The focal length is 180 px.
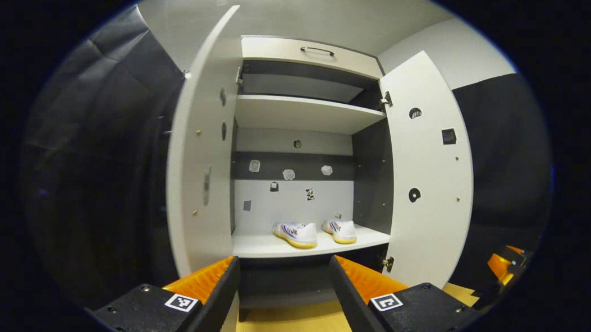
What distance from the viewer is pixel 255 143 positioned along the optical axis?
63.9 centimetres

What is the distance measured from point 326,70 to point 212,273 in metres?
0.654

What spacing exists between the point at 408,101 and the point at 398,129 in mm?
101

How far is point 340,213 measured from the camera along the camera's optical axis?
0.686 metres

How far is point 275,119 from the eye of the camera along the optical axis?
0.582 meters

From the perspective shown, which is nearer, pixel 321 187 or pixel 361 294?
pixel 361 294

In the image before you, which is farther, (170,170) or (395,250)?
(395,250)

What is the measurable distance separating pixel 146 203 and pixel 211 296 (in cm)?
76.4

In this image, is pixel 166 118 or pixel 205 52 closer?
pixel 205 52

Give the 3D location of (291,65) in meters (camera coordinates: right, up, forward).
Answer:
(-0.008, 0.378, 0.506)

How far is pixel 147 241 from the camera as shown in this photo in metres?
0.506

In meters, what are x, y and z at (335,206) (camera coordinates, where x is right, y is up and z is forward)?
(0.160, -0.178, 0.683)

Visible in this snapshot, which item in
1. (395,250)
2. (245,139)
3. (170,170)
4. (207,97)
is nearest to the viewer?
(170,170)

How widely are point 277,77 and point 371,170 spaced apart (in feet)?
1.658

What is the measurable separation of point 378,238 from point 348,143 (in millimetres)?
431

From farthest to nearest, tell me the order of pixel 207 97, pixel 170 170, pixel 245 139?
pixel 245 139, pixel 207 97, pixel 170 170

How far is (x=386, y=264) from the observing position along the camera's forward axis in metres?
0.406

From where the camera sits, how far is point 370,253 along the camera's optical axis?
504mm

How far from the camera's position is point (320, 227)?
64.8cm

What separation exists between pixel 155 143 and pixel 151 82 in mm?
333

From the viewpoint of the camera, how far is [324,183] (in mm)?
681

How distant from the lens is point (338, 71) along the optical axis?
1.727 ft

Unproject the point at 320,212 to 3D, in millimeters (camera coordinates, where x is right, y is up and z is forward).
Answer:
(98, -206, 672)
